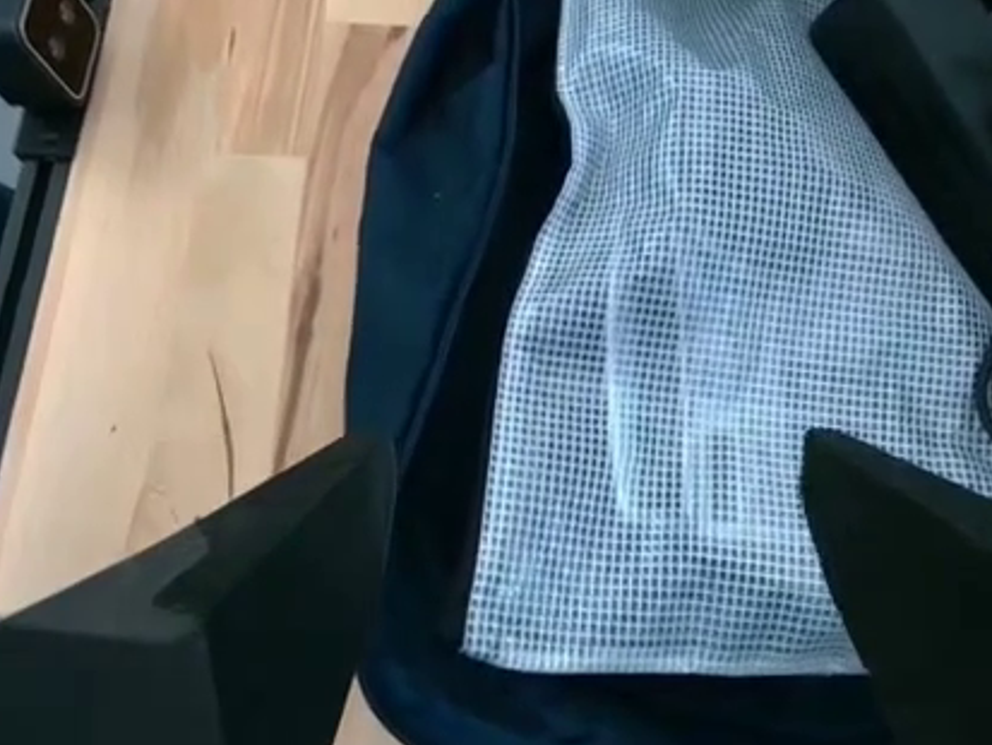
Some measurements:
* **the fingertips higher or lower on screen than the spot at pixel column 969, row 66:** lower
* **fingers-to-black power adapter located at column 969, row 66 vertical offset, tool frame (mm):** 48 up
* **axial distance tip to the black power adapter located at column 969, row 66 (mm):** 187
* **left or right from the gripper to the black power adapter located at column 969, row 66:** right
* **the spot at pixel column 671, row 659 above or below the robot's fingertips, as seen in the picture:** below
